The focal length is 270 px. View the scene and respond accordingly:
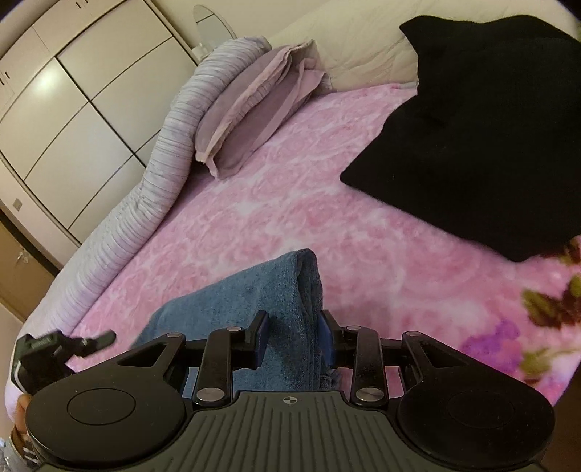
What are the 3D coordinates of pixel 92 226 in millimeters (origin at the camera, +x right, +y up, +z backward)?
(-1529, 210, -1689)

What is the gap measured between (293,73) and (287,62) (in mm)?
42

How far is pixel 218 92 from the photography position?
64.4 centimetres

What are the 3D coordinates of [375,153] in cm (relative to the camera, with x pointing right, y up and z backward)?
(11.1, 12.8, -32.1)

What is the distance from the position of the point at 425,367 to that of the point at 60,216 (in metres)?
2.355

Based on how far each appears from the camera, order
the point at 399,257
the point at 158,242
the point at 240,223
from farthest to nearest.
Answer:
the point at 158,242 → the point at 240,223 → the point at 399,257

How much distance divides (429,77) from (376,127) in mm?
137

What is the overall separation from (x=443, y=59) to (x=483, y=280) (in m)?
0.298

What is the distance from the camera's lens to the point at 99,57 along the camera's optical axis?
1.262 m

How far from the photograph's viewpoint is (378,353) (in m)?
0.078

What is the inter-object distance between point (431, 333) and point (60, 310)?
1004mm

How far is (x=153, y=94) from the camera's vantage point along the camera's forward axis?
1.566 m

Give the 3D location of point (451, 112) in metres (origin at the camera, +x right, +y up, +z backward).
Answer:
(0.179, 0.155, -0.230)

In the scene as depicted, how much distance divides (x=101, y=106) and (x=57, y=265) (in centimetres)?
130.0

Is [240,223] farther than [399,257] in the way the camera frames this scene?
Yes

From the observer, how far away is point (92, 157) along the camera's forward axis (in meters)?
1.528

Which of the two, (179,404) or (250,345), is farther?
(250,345)

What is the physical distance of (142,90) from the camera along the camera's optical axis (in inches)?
59.75

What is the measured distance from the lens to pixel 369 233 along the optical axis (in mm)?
265

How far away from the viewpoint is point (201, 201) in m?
0.669

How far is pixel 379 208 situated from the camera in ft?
0.918

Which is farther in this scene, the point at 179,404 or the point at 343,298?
the point at 343,298

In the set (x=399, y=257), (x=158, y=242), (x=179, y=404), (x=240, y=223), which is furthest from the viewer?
(x=158, y=242)
